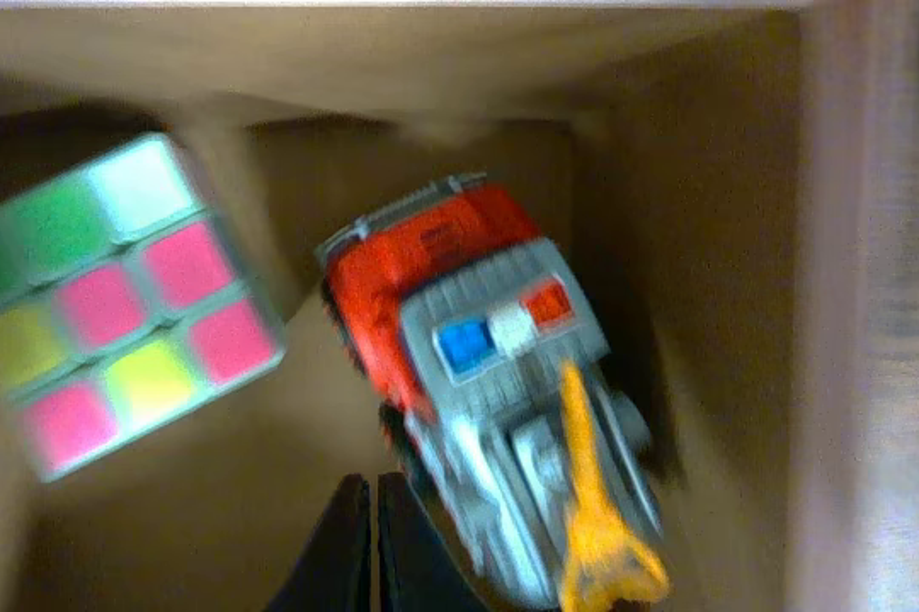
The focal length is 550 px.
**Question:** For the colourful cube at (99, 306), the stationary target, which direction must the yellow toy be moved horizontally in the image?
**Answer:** Left

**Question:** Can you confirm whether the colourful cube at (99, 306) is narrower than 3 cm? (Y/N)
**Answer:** Y

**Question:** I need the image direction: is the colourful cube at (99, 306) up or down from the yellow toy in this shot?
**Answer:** Up

